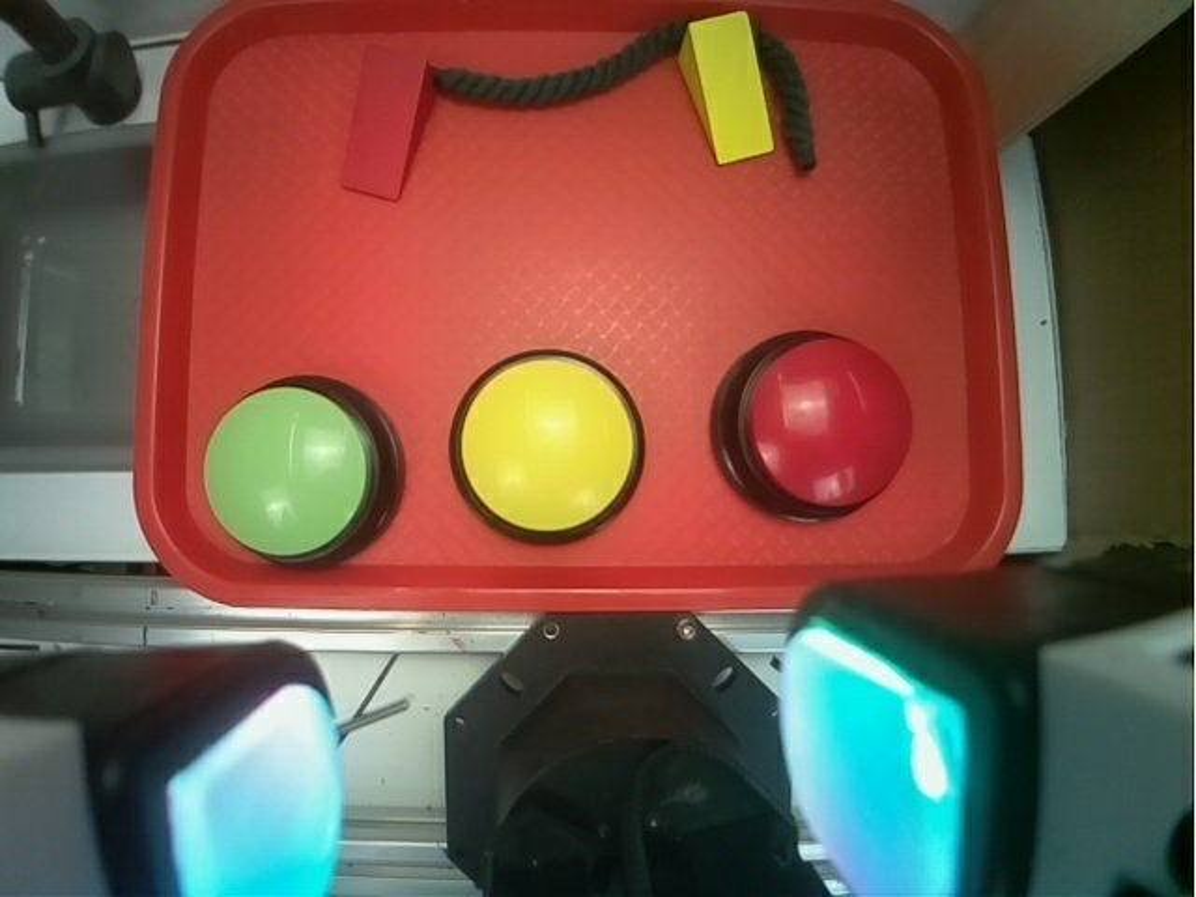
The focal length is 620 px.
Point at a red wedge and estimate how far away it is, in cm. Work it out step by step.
Location: (387, 124)
Endpoints: (374, 194), (402, 53)
Size in the image = √((402 - 374)² + (194 - 53)²) = 144 px
Real size ≈ 6.4 cm
Depth = focal length × real size / size in the image = 620 × 6.4 / 144 = 27.6 cm
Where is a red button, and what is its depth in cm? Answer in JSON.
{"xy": [817, 423], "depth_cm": 25.2}
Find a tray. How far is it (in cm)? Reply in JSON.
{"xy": [561, 262], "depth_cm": 28.6}
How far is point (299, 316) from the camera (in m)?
0.281
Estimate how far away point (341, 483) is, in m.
0.251
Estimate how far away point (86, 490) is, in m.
0.279
